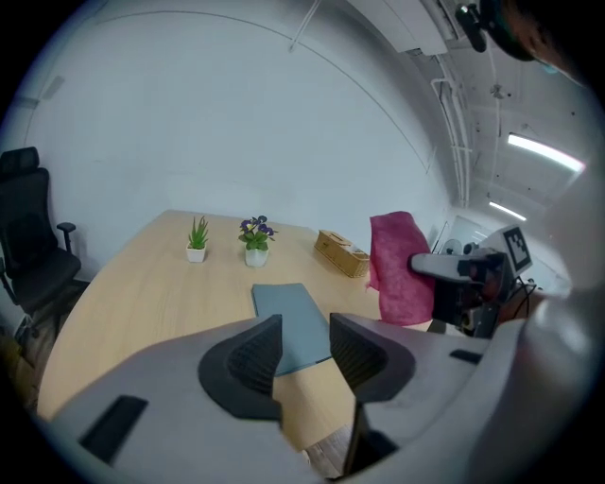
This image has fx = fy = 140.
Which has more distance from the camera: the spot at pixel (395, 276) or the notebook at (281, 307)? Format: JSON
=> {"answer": "notebook at (281, 307)"}
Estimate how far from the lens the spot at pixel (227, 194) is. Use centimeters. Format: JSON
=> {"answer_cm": 84.9}
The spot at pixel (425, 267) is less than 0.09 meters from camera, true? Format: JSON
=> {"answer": false}
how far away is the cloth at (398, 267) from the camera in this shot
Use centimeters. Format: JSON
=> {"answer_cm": 16.2}
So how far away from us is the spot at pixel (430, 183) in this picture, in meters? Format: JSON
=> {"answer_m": 2.048}
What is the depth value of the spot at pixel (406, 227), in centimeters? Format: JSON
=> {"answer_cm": 17.0}
